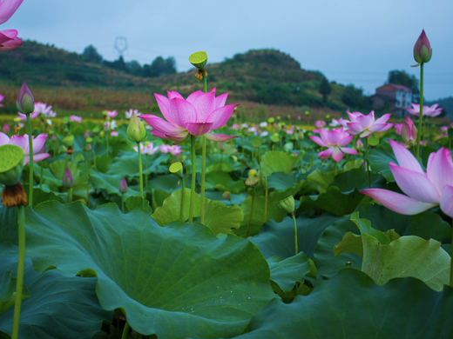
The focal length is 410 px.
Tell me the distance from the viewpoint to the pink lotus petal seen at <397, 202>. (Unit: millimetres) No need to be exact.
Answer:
625
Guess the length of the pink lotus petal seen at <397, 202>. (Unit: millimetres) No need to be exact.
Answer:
118
